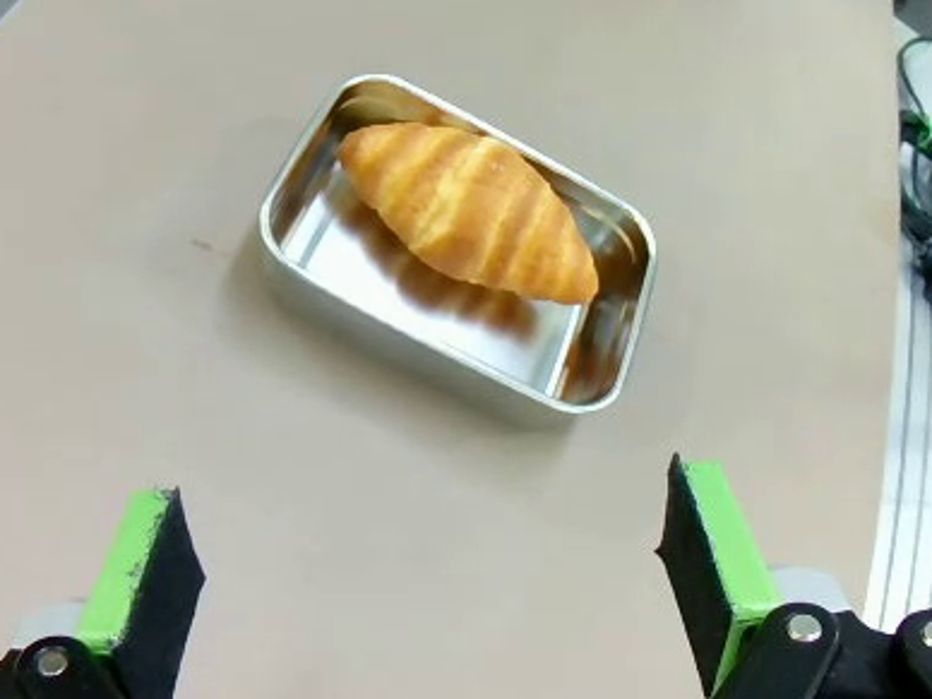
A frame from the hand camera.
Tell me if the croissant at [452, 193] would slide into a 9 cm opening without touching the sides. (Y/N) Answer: Y.
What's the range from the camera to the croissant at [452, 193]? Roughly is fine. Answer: I'd say 17 in.
